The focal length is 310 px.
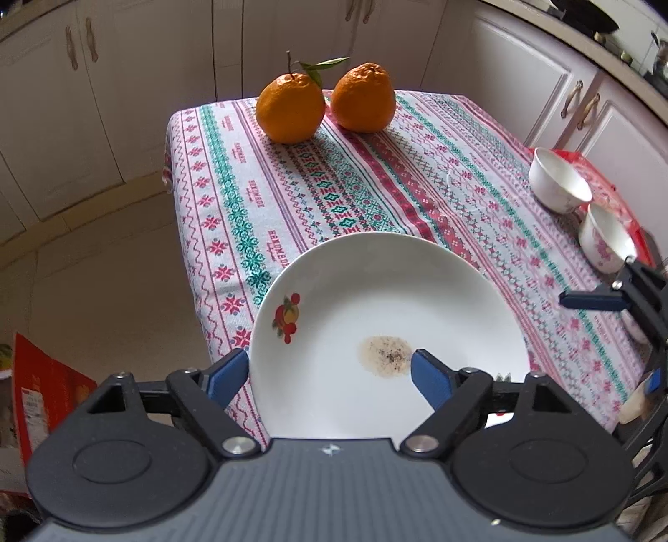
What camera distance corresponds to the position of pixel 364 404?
172mm

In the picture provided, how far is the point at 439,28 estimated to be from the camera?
86.5 cm

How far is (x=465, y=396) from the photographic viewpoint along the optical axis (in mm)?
79

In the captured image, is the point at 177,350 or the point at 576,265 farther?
the point at 177,350

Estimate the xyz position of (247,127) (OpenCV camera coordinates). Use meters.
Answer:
(-0.103, -0.189, 0.343)

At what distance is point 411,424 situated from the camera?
6.64 inches

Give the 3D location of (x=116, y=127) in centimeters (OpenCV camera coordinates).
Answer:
(-64.8, -46.4, 69.2)

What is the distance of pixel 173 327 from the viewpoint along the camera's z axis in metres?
0.78

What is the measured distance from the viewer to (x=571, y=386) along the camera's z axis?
22.1 centimetres

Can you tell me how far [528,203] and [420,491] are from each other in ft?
1.41

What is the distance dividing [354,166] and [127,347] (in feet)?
2.56

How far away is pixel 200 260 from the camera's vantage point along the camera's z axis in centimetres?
23.8

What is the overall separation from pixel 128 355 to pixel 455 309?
0.84m

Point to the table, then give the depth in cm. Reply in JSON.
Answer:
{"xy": [234, 200], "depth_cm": 27.1}

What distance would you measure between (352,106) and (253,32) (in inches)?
26.53

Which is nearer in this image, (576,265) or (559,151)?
(576,265)

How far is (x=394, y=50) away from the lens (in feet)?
2.99
